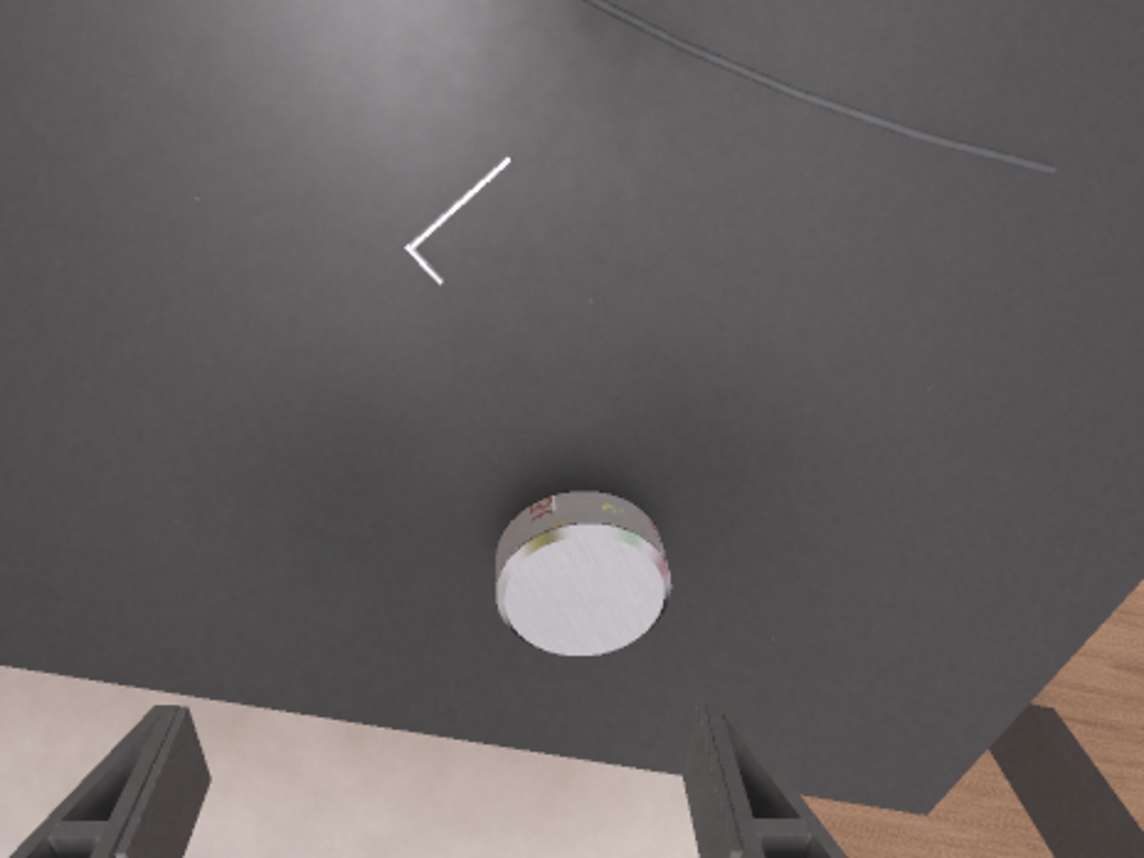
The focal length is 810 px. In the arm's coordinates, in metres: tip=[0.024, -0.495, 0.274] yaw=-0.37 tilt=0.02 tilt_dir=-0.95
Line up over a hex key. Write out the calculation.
Hex key: pixel (445, 215)
Spot straight below the gripper: (476, 237)
Offset right in the picture ≈ -0.012 m
Offset up in the picture ≈ 0.009 m
Picture right, in the arm's axes = (cos(yaw), sin(yaw)) = (cos(-0.37), sin(-0.37)) = (0.932, -0.362)
Picture up, in the arm's axes = (-sin(yaw), cos(yaw)) = (0.362, 0.932)
Move = offset right × picture right + offset up × picture up = -0.012 × (0.932, -0.362) + 0.009 × (0.362, 0.932) = (-0.008, 0.013) m
New position = tip + move = (0.024, -0.495) + (-0.008, 0.013) = (0.016, -0.482) m
Distance to move = √((-0.008)² + 0.013²) = 0.015 m
Lined up before the move (within 0.02 m)? 0.015 < 0.02, so yes
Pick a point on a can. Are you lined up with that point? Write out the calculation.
Can: pixel (580, 573)
Spot straight below the gripper: (476, 237)
Offset right in the picture ≈ 0.046 m
Offset up in the picture ≈ -0.148 m
Picture right, in the arm's axes = (cos(yaw), sin(yaw)) = (cos(-0.37), sin(-0.37)) = (0.932, -0.362)
Picture up, in the arm's axes = (-sin(yaw), cos(yaw)) = (0.362, 0.932)
Move = offset right × picture right + offset up × picture up = 0.046 × (0.932, -0.362) + (-0.148) × (0.362, 0.932) = (-0.011, -0.155) m
New position = tip + move = (0.024, -0.495) + (-0.011, -0.155) = (0.013, -0.650) m
Distance to move = √((-0.011)² + (-0.155)²) = 0.155 m
Lined up (within 0.02 m)? 0.155 ≥ 0.02, so no
